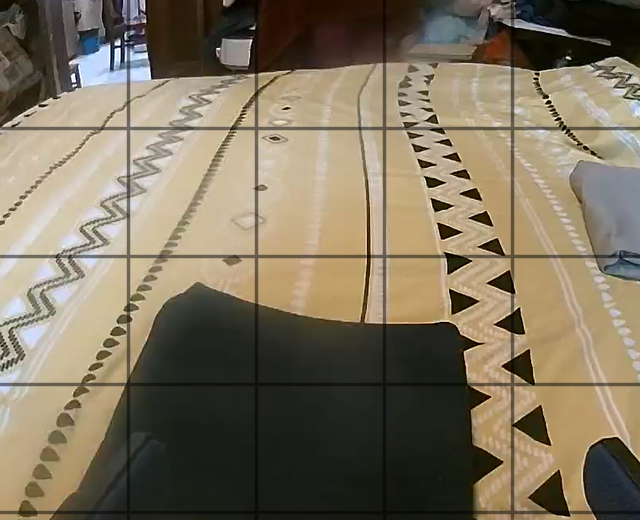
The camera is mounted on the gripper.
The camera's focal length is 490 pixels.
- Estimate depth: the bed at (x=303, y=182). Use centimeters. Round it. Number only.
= 75
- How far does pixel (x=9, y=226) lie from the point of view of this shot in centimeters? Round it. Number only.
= 66
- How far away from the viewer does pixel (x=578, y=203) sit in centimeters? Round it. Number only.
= 71
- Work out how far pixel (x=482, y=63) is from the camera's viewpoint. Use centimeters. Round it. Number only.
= 146
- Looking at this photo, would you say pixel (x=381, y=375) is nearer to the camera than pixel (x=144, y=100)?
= yes
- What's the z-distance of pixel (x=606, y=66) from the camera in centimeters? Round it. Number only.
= 109
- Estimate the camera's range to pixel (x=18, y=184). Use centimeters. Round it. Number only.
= 78
